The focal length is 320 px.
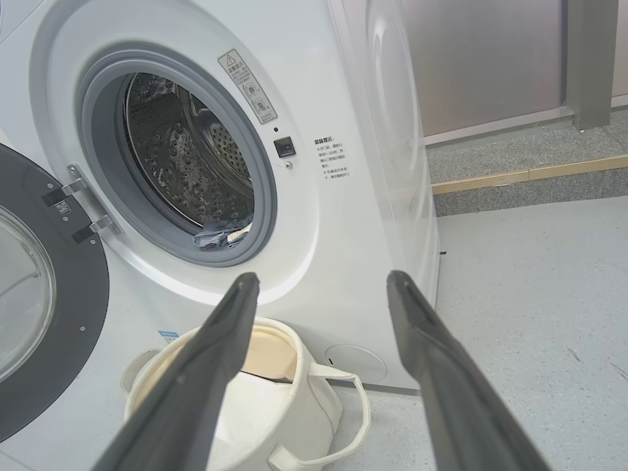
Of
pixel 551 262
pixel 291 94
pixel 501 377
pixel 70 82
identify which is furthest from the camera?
pixel 551 262

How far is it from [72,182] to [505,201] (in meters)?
1.088

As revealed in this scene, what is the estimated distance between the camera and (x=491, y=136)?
116.0 centimetres

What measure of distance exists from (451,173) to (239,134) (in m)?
0.823

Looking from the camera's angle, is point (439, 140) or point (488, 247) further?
point (439, 140)

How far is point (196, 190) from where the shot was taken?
73.1cm

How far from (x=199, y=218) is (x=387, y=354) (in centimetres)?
45.0

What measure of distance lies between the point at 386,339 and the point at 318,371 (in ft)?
0.385

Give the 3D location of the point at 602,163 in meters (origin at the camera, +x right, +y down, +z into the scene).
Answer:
(0.781, -0.194, 0.827)

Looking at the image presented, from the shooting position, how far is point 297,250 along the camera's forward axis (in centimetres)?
48.6

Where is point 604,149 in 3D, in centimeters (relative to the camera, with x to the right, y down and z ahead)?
(81.9, -24.3, 86.0)

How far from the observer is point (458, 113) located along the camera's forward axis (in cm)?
117.0

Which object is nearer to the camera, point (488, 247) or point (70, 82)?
point (70, 82)

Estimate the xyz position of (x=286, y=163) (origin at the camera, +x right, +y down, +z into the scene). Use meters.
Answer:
(-0.035, -0.090, 0.406)

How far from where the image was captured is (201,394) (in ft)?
0.221

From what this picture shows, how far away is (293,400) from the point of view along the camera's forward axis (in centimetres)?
41.1

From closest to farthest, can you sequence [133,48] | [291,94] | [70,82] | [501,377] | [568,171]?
[291,94], [133,48], [70,82], [501,377], [568,171]

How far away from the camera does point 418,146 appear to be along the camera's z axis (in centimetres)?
66.2

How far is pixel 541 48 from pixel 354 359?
1149 millimetres

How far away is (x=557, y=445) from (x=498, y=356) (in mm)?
165

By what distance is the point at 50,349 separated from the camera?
1.707 ft

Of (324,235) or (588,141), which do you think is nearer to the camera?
(324,235)

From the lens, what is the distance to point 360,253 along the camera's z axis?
424 mm
